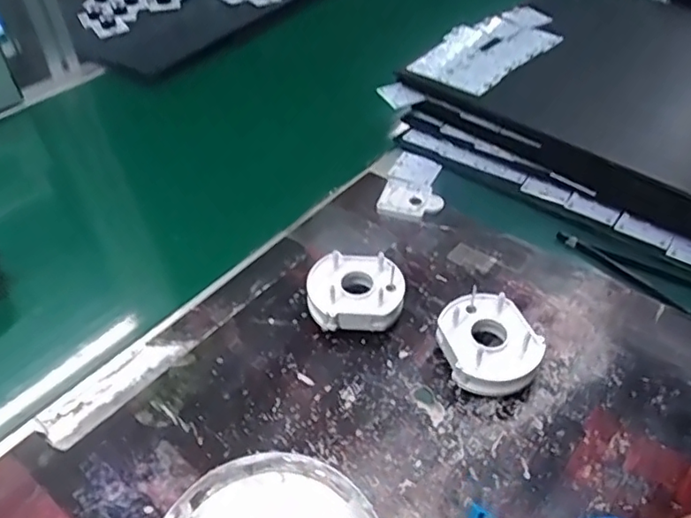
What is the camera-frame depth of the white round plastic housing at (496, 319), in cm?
39.4
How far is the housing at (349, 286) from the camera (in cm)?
42.9
